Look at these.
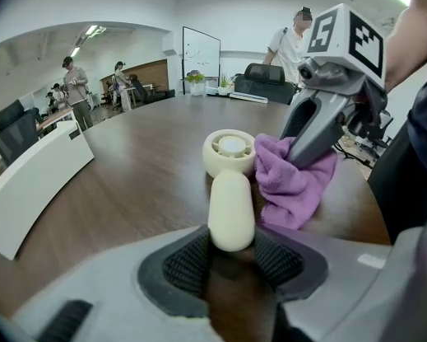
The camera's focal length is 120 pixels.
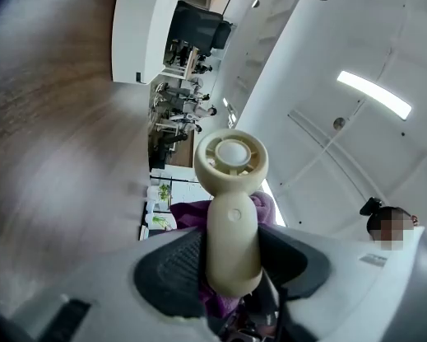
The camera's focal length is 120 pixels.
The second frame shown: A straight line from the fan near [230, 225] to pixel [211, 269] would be 3.7 cm long.
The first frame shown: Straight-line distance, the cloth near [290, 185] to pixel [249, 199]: 4.4 cm.
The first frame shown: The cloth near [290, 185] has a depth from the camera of 10.7 cm.
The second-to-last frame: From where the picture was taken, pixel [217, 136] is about 13.8 cm away.
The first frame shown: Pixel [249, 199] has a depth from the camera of 10.8 cm.
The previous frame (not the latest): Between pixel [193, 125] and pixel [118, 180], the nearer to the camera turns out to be pixel [118, 180].
